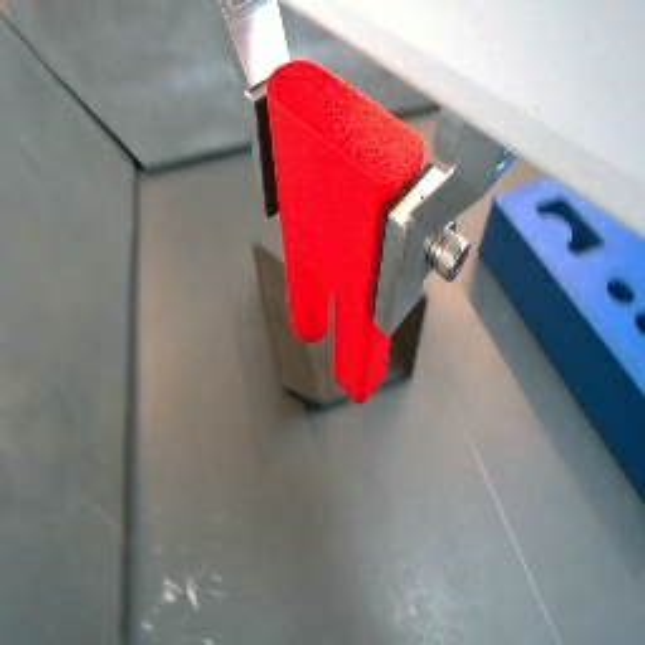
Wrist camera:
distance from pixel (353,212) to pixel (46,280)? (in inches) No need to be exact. 12
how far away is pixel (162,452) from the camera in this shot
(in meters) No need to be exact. 0.30
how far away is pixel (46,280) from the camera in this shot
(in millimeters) 308
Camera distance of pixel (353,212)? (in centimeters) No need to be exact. 12
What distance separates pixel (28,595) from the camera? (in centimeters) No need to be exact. 21
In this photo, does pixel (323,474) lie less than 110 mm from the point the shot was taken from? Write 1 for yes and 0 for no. 0
